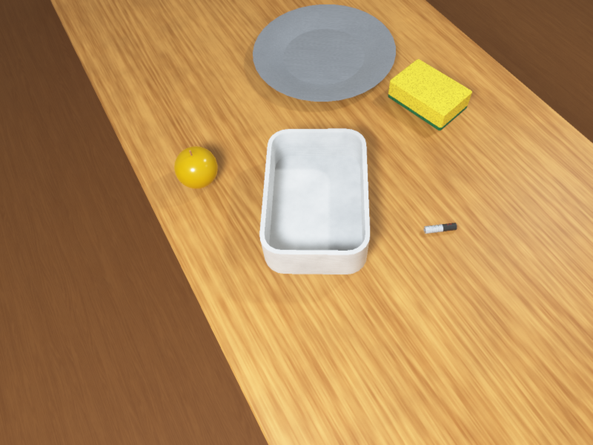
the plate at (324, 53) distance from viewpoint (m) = 0.899
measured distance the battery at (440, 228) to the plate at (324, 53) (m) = 0.402
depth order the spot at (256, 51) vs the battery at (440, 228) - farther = spot at (256, 51)
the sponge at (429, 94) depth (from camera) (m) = 0.787
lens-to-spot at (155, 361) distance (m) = 1.383
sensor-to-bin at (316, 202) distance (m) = 0.736
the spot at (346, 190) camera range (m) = 0.743
